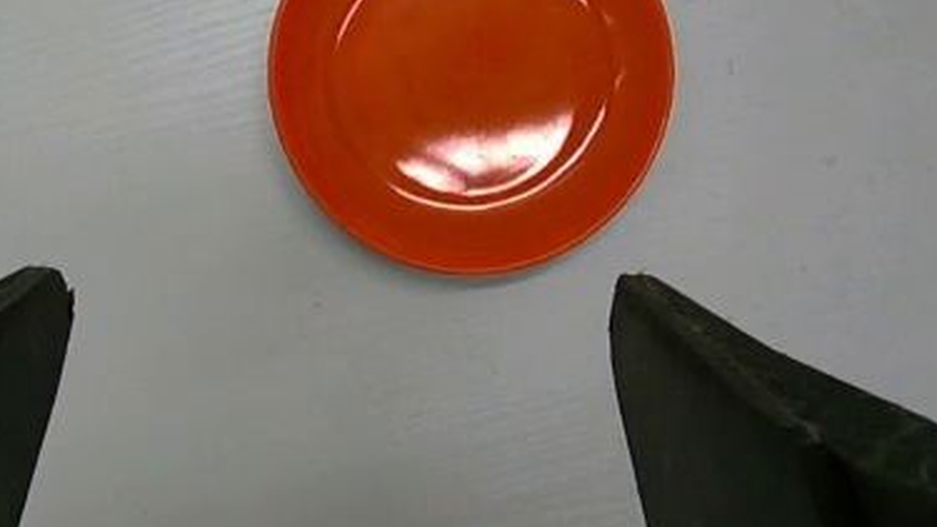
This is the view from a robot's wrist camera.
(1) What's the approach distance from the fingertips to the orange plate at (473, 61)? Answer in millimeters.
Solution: 195
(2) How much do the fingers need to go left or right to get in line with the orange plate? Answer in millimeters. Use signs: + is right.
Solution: +44
